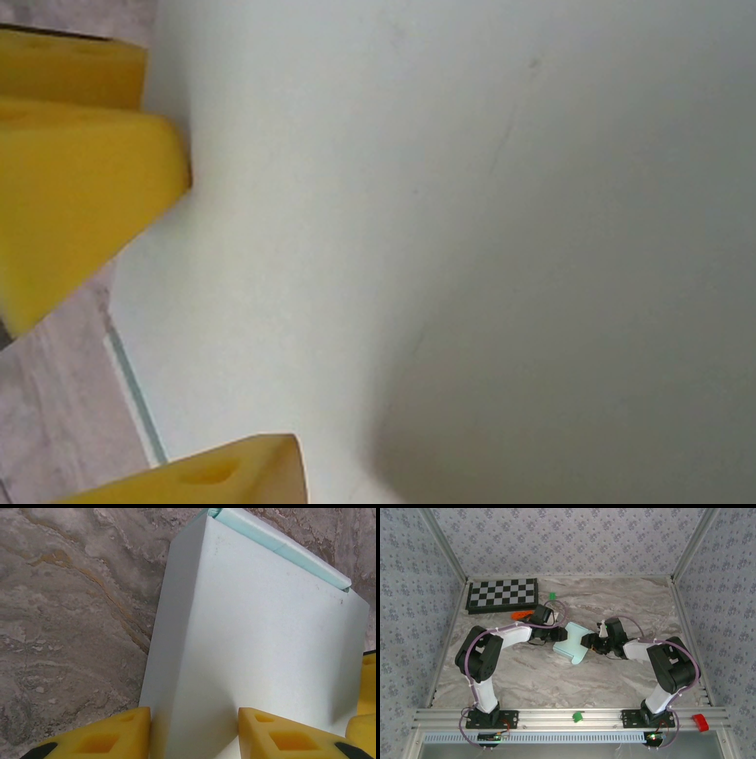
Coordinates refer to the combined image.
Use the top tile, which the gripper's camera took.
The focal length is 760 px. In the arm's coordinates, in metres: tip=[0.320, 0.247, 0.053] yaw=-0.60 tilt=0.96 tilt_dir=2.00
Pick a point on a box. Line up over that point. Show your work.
Box: pixel (666, 138)
Spot straight below the gripper: (482, 466)
Offset right in the image ≈ 0.033 m
Offset up in the image ≈ 0.038 m
Image right, in the arm's axes = (cos(yaw), sin(yaw)) = (cos(-0.60), sin(-0.60)) = (0.825, -0.565)
Image up, in the arm's axes = (-sin(yaw), cos(yaw)) = (0.565, 0.825)
Move = offset right · image right + offset up · image up = 0.033 · (0.825, -0.565) + 0.038 · (0.565, 0.825) = (0.049, 0.013) m
Goal = tip + move = (0.320, 0.247) + (0.049, 0.013) = (0.369, 0.260) m
Distance to move = √(0.049² + 0.013²) = 0.051 m
Lined up to begin with (within 0.02 m)? 0.051 ≥ 0.02, so no
